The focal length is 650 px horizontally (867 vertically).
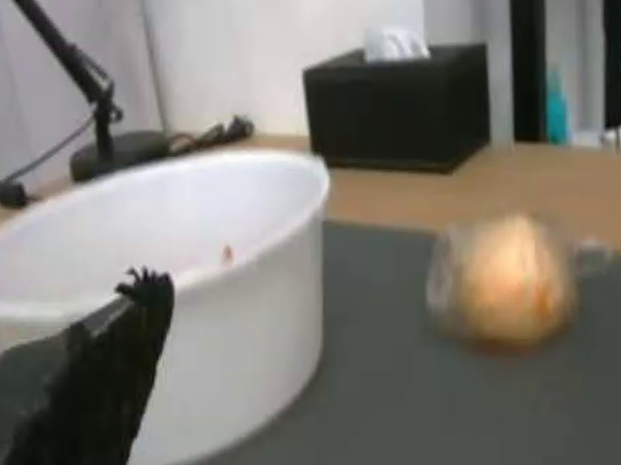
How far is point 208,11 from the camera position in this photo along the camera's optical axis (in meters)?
1.10

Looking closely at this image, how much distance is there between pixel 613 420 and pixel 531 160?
0.45 metres

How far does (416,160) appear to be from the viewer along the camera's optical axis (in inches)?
30.59

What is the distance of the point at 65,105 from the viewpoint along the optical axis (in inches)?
52.23

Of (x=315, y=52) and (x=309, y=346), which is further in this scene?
(x=315, y=52)

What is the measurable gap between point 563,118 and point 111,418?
108.9 centimetres

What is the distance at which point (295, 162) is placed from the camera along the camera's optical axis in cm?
50.1

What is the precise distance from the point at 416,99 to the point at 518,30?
0.26m

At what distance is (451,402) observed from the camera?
39.3 cm

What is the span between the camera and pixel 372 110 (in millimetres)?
795

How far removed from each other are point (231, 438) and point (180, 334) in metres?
0.07

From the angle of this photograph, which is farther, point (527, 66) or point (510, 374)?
point (527, 66)

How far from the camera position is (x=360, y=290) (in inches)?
21.49

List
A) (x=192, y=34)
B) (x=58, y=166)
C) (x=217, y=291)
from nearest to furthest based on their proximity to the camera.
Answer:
(x=217, y=291) < (x=192, y=34) < (x=58, y=166)

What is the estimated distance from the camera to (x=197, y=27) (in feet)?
3.68

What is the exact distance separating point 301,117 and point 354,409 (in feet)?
2.17

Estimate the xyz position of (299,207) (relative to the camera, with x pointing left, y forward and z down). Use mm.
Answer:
(6, 488, -14)

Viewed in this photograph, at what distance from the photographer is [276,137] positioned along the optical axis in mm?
1052

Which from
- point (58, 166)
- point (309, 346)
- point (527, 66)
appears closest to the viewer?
point (309, 346)

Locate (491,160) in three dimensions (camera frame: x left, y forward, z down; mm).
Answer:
(-222, 783, -67)

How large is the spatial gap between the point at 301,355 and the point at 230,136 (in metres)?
0.69

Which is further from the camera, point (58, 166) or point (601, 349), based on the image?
point (58, 166)

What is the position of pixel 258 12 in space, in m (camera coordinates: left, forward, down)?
(0.075, 1.038, -0.252)
